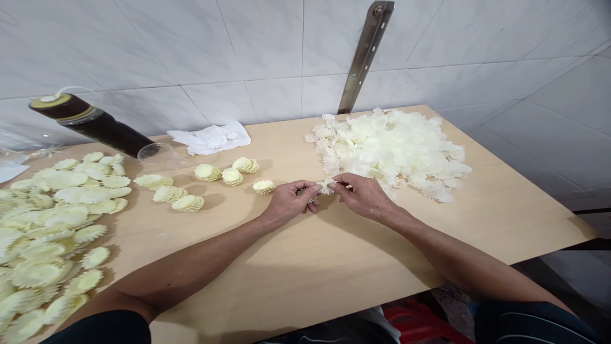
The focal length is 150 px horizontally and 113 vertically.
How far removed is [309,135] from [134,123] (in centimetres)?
48.8

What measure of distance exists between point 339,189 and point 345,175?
0.118ft

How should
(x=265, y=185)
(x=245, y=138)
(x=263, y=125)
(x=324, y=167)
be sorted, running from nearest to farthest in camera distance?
1. (x=265, y=185)
2. (x=324, y=167)
3. (x=245, y=138)
4. (x=263, y=125)

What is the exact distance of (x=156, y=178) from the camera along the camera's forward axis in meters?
0.330

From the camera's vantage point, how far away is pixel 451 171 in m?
0.398

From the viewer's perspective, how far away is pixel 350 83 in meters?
0.444

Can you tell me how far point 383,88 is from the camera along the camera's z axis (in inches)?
19.06

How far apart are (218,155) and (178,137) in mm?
117

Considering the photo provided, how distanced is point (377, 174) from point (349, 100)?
1.121 ft

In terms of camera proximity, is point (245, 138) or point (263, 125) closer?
point (245, 138)

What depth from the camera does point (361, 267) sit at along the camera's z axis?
0.271 metres

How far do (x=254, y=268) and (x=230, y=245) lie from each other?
0.280 ft

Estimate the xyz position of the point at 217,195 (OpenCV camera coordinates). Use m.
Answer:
(-0.195, 0.071, 0.352)

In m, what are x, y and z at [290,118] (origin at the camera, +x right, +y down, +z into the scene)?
(-0.038, -0.249, 0.522)

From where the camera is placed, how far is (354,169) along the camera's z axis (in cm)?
34.9

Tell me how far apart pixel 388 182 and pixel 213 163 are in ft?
1.480

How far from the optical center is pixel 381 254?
0.283 meters

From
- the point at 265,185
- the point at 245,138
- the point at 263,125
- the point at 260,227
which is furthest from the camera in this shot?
the point at 263,125

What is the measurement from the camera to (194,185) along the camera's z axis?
14.39 inches

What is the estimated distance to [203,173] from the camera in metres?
0.336

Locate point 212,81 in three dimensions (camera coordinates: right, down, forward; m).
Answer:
(-0.212, -0.288, 0.361)

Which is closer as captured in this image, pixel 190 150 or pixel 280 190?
pixel 280 190

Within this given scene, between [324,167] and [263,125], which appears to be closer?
[324,167]
